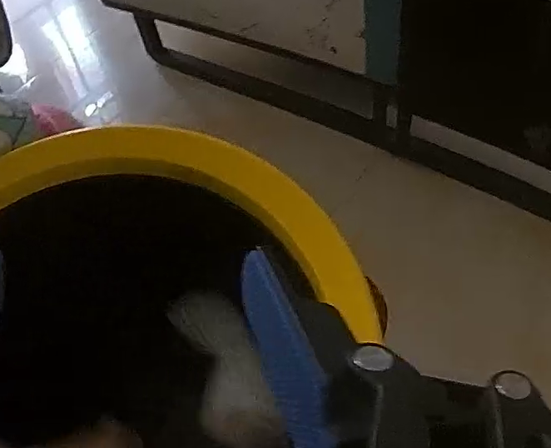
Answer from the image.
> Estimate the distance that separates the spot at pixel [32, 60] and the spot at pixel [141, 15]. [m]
0.454
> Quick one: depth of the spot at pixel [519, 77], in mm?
573
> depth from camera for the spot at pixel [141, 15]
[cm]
93.7
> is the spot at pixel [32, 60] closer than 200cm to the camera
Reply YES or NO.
YES
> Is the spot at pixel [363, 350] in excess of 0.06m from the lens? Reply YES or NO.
YES
